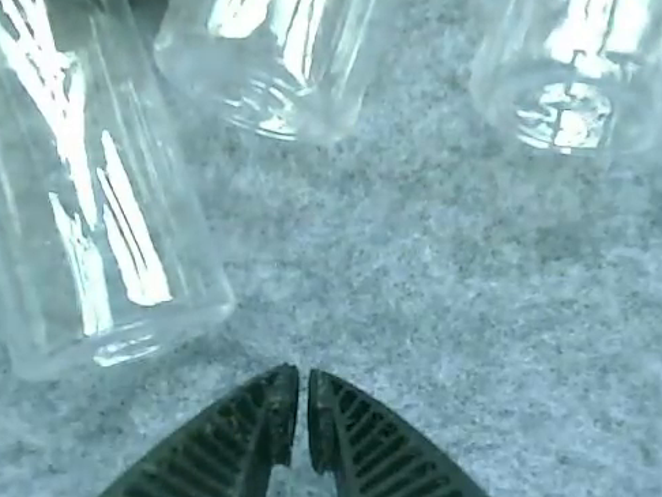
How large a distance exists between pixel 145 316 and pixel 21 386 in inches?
1.23

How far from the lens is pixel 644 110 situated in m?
0.141

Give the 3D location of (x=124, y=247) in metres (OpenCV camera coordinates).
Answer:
(-0.048, 0.000, 0.144)

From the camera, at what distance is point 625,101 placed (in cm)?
14.2

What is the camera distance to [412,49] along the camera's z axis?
148 mm

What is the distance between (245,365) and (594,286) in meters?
0.080

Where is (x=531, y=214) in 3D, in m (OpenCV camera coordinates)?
(0.046, -0.008, 0.139)

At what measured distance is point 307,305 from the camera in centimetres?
13.9

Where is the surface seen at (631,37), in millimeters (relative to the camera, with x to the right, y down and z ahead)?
(70, -49, 144)

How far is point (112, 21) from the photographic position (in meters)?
0.154

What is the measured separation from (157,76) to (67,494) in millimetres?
98

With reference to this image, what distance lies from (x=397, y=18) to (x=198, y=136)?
0.055m

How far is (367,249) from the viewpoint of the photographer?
140mm

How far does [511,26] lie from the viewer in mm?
147

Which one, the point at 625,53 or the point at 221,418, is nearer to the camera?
the point at 221,418

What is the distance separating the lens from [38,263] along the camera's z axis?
0.473 ft

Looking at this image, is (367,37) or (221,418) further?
(367,37)

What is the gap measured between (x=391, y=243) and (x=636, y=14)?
80 mm

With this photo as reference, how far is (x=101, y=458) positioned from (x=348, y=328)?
6.1cm

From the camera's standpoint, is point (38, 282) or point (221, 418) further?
point (38, 282)

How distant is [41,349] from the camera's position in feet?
0.461
